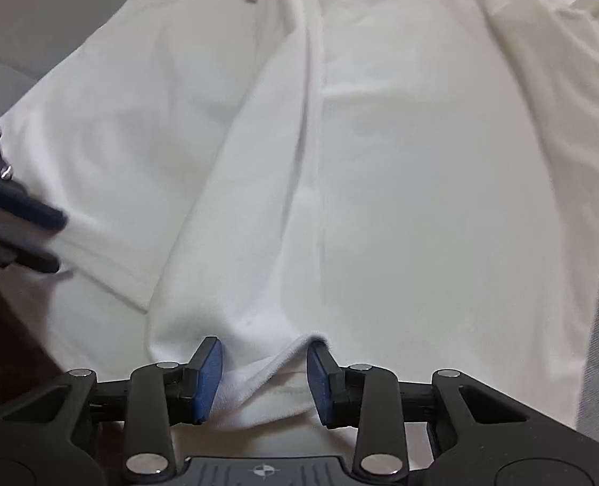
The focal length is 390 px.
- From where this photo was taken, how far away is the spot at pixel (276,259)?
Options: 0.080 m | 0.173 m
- 0.173 m
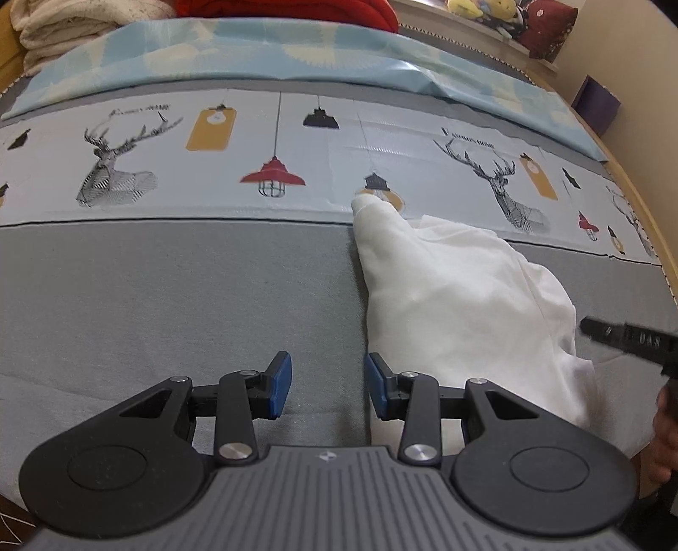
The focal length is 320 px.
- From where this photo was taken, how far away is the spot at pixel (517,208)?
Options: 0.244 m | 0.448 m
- 0.448 m
